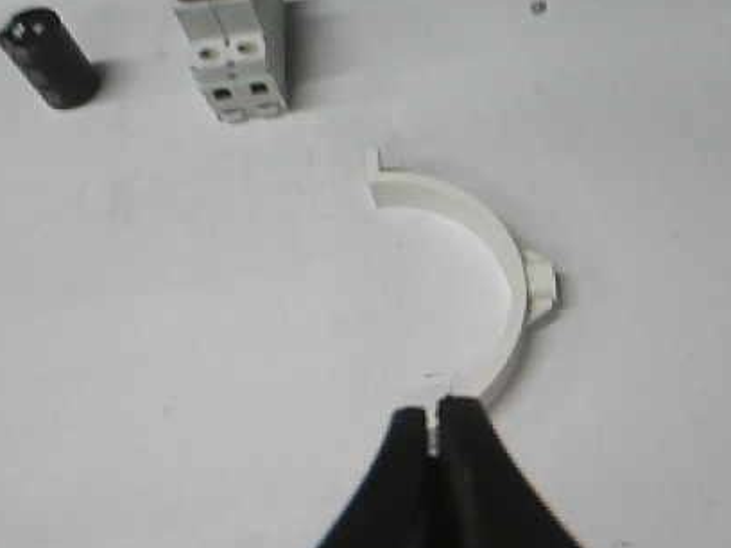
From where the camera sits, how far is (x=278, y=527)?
33.9 cm

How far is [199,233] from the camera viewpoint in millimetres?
409

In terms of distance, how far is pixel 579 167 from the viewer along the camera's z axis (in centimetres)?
38.9

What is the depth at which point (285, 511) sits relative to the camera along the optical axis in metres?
0.341

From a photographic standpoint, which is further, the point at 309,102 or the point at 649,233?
the point at 309,102

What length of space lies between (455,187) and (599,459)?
0.124 metres

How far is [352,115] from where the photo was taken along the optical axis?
425mm

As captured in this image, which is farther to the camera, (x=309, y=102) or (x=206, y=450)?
(x=309, y=102)

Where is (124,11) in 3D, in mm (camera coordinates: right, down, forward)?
(-130, -143, 486)

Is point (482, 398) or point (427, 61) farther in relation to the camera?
point (427, 61)

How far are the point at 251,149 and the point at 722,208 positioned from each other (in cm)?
21.7

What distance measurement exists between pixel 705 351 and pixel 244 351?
0.612 feet

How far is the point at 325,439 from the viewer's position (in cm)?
35.1

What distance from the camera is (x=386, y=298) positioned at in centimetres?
37.6

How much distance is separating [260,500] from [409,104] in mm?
194

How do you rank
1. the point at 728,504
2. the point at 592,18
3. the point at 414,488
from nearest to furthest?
1. the point at 414,488
2. the point at 728,504
3. the point at 592,18

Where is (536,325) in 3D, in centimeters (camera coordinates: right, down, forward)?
(7.0, 2.1, 35.7)

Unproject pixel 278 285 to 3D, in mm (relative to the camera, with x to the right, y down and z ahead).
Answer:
(-38, 5, 388)

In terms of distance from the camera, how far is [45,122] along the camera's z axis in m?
0.456

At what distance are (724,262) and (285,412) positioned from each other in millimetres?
189

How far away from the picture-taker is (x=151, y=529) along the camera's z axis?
348 millimetres

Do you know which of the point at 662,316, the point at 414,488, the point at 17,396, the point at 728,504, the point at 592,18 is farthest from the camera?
the point at 592,18

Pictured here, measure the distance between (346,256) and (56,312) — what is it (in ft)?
0.425
